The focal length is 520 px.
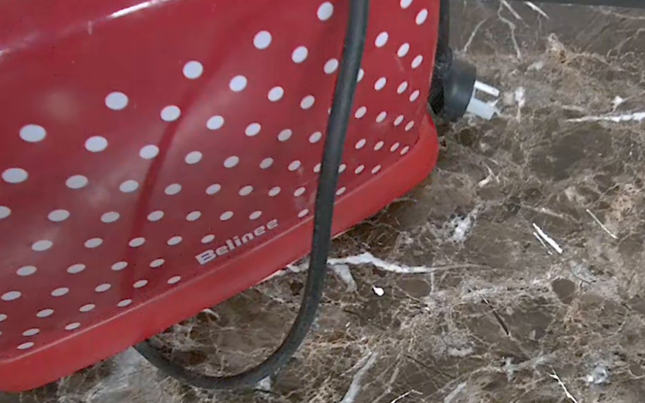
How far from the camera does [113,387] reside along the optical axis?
30.8 centimetres

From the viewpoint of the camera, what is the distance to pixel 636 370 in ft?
0.932

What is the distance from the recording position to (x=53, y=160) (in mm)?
188

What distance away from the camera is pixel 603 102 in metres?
0.371

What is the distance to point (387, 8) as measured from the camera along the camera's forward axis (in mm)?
210

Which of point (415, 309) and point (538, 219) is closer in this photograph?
point (415, 309)

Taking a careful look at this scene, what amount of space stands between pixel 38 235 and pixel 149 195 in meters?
0.037

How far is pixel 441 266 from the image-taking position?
32.4 cm

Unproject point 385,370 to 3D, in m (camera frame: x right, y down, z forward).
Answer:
(0.038, 0.094, 0.299)

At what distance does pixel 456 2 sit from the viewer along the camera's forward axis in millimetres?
415

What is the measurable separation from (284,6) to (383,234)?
0.576 ft

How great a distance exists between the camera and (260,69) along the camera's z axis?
0.199m

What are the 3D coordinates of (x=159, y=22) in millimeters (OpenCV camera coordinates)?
(-43, -45, 172)

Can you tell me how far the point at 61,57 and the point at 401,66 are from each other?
0.130m

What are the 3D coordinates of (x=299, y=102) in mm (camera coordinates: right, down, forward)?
(-6, -35, 222)

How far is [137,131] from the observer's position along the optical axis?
19.3 centimetres

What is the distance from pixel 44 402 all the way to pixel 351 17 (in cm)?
25.4

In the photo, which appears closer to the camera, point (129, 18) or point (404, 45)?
point (129, 18)

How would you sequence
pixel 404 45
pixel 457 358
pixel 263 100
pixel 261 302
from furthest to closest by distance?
pixel 261 302 > pixel 457 358 > pixel 404 45 > pixel 263 100

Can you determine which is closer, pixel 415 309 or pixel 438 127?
pixel 415 309

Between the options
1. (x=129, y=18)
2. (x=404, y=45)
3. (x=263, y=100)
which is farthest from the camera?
(x=404, y=45)

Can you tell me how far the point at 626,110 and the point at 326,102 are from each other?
0.868ft

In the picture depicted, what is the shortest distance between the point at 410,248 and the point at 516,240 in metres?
0.071
